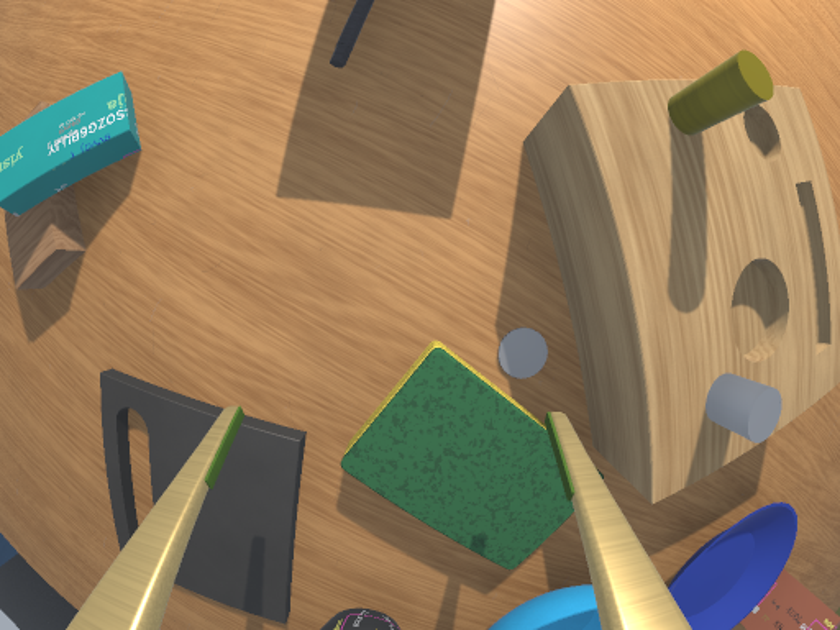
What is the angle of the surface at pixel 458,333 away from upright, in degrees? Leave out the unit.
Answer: 90
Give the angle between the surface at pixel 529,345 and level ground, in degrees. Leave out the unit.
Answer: 0
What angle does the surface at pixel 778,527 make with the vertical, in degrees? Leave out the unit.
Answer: 54
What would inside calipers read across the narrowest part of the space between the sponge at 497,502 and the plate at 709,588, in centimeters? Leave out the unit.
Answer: 11
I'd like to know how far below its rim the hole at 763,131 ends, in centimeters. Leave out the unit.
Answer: 1
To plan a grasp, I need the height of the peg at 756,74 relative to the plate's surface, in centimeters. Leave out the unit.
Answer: 4
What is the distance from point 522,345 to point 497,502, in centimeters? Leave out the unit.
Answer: 7
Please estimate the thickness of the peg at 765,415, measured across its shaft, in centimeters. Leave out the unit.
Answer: 2
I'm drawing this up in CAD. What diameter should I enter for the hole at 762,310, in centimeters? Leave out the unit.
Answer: 4
